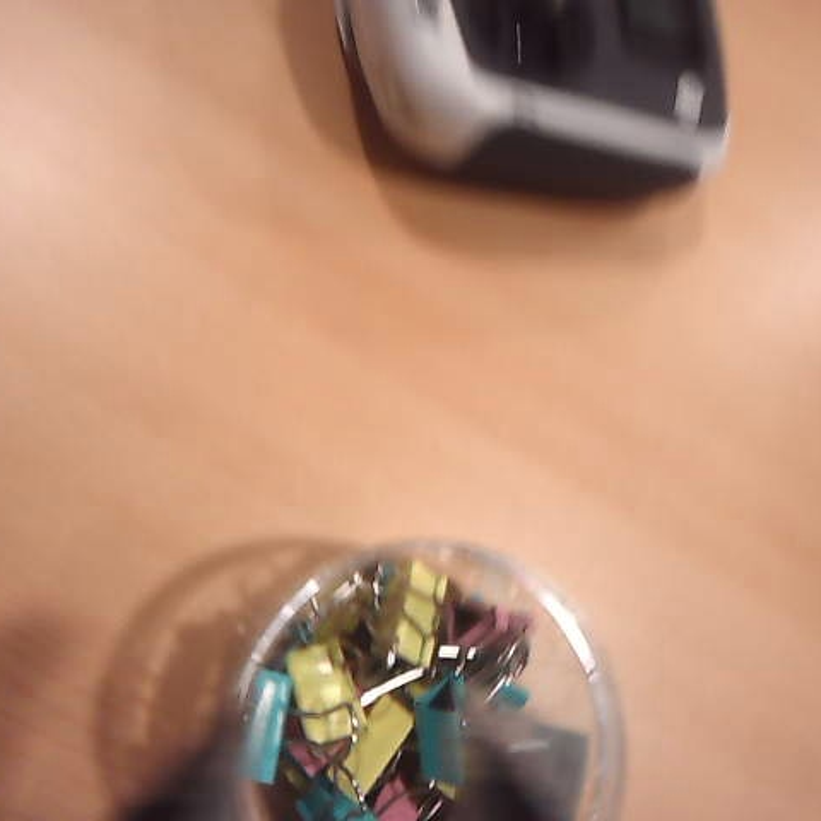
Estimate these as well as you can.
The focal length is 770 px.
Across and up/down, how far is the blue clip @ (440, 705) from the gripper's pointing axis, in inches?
Shift 0.4 inches right and 3.6 inches down.
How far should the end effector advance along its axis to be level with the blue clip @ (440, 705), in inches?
About 3.2 inches, forward only.
